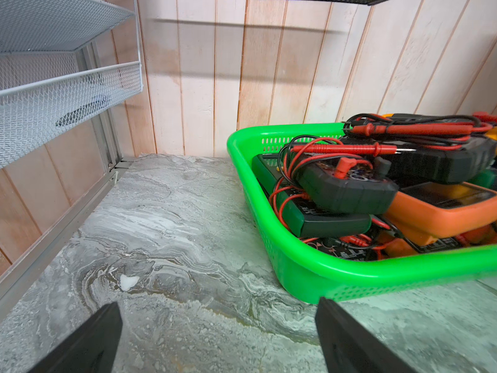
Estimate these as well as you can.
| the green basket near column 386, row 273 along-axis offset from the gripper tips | 3.3 cm |
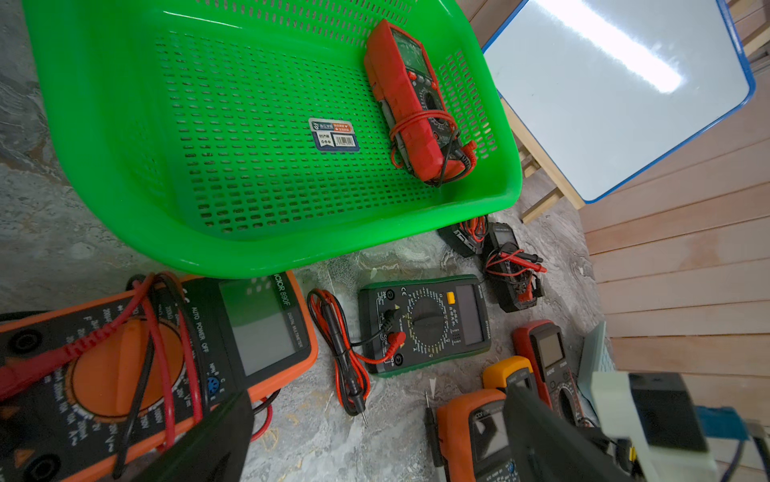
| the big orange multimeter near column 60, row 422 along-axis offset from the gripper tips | 0.8 cm |
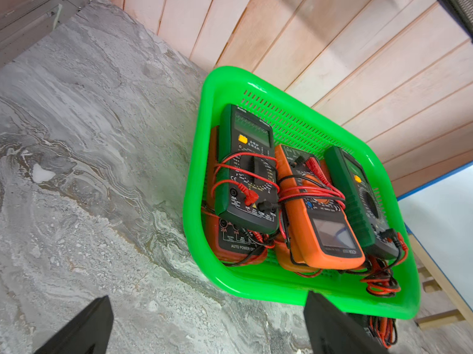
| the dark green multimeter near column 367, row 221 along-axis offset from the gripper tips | 16.4 cm |
